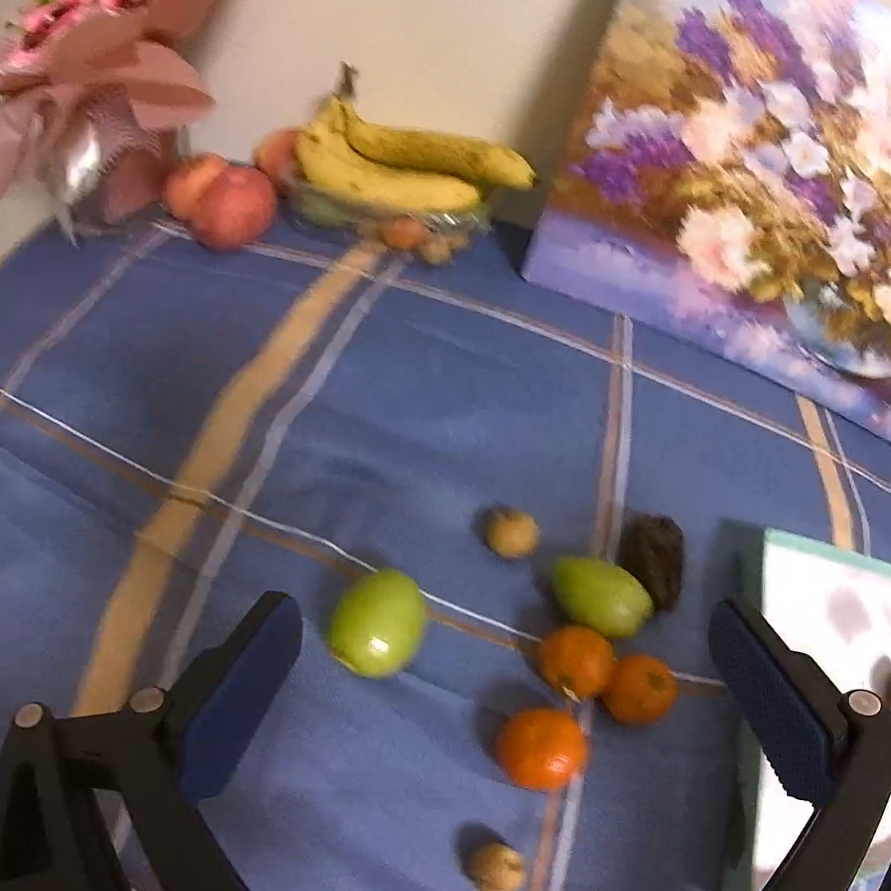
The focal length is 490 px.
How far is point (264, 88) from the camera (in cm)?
36.4
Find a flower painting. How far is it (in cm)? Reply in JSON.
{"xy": [779, 165], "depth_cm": 30.0}
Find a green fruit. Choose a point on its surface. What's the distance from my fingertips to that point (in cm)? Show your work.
Where the fingertips would meet: at (499, 579), depth ≈ 13.1 cm
Green fruit: at (597, 594), depth ≈ 22.2 cm
Forward = object depth - fingertip depth = 22.2 - 13.1 = 9.1 cm
Right of the fingertips ≈ 4.6 cm
Down from the fingertips ≈ 3.3 cm
Total distance = √(forward² + right² + down²) = √(9.1² + 4.6² + 3.3²) = 10.7 cm
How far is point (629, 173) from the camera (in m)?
0.33
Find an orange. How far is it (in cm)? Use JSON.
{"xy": [539, 753], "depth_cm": 17.3}
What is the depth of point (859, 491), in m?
0.36
